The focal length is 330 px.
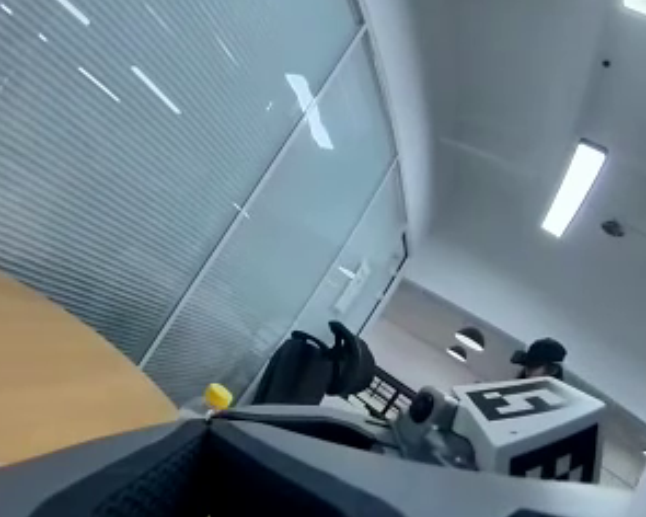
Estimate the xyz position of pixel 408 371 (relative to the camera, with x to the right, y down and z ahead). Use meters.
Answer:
(1.314, 1.646, 4.985)

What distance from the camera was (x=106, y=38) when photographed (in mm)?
599

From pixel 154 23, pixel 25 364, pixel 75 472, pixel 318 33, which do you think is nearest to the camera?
pixel 75 472

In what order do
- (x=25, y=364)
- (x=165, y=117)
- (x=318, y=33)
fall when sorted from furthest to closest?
(x=318, y=33) → (x=165, y=117) → (x=25, y=364)

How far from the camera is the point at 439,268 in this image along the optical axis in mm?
4233

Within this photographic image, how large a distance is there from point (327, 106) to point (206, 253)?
2.850ft

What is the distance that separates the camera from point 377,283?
355.6 centimetres

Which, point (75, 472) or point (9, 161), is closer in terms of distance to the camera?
point (75, 472)

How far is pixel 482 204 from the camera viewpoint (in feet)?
12.943

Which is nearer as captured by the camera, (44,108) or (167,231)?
(44,108)

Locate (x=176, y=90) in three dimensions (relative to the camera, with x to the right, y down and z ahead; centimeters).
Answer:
(-39.7, -49.9, 83.5)

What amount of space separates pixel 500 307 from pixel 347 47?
3566 mm

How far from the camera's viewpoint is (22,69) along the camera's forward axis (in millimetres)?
465

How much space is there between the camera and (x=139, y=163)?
83.2cm

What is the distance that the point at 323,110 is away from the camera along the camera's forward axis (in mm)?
1470

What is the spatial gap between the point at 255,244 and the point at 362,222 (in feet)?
3.733

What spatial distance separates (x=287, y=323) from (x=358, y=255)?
832mm

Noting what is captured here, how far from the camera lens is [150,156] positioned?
855 millimetres

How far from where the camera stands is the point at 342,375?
0.759m

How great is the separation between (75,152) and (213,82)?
19.28 inches

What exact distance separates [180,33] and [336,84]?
850 mm

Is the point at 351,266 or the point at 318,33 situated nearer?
the point at 318,33

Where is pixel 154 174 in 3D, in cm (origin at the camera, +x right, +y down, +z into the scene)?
(-49.5, -26.4, 89.1)
